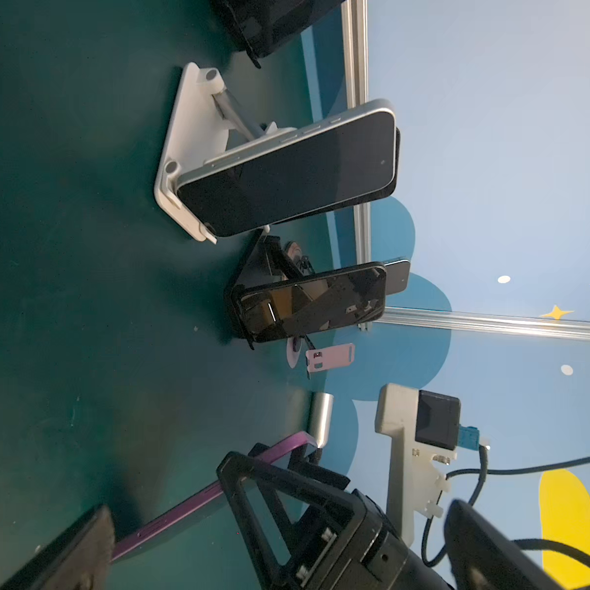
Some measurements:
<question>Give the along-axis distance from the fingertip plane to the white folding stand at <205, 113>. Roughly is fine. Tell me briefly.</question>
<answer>About 234 millimetres along the axis.</answer>
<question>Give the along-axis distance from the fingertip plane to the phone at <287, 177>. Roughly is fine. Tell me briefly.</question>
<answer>About 180 millimetres along the axis.</answer>
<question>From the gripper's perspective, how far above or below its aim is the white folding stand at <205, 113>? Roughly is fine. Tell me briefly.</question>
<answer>Looks like 111 millimetres up.</answer>
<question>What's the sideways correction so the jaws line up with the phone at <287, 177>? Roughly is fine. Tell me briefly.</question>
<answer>Looks like 9 millimetres right.</answer>
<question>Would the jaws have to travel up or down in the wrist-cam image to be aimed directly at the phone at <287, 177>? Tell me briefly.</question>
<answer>Up from the camera's view.</answer>
